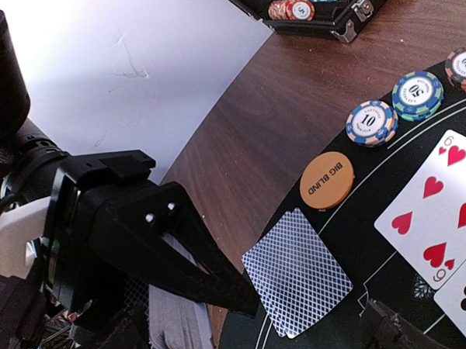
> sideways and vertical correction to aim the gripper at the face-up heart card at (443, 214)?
Shift it 11.0 centimeters to the right and 1.9 centimeters up.
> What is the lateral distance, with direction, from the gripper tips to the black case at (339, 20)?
Looks like 8.9 centimeters to the right.
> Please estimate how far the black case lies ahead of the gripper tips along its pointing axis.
22.0 centimeters forward.
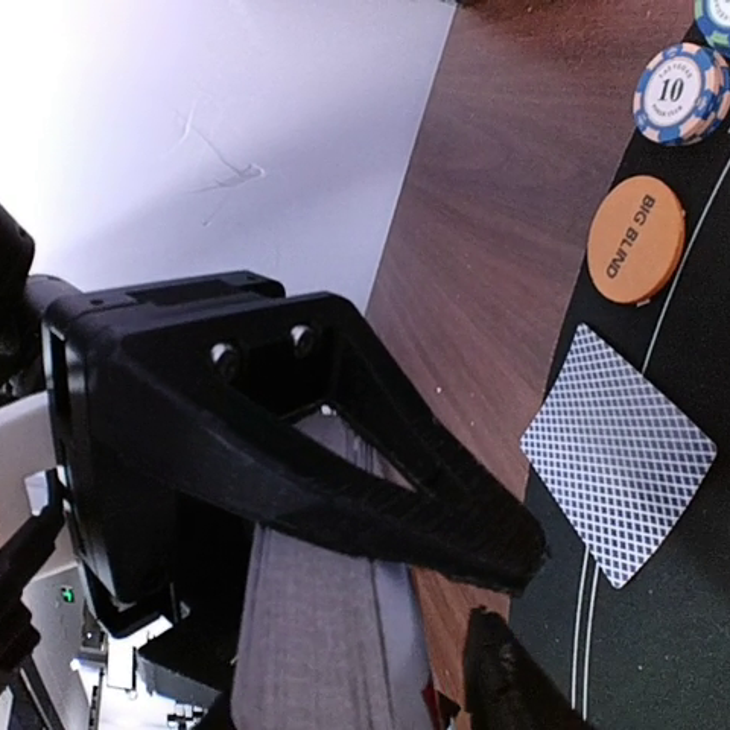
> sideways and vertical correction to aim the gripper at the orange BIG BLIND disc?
Shift it 9.1 centimeters to the right and 6.5 centimeters up.
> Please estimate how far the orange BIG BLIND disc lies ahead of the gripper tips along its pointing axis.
11.1 centimeters forward.
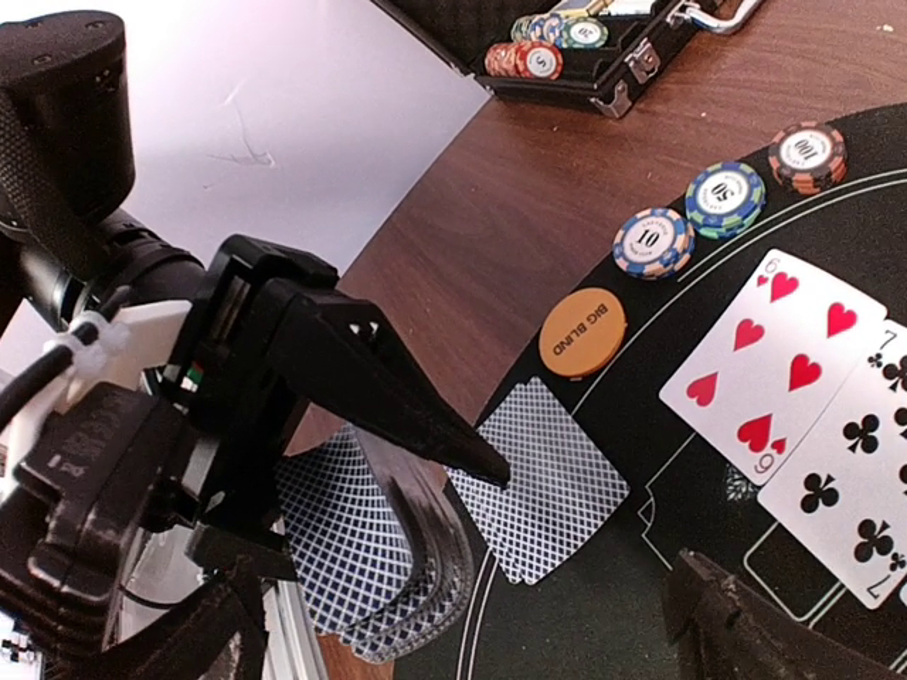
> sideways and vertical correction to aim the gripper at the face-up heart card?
Shift it 12.4 centimeters to the right and 1.9 centimeters up.
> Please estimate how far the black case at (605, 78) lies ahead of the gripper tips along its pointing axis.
26.1 centimeters forward.
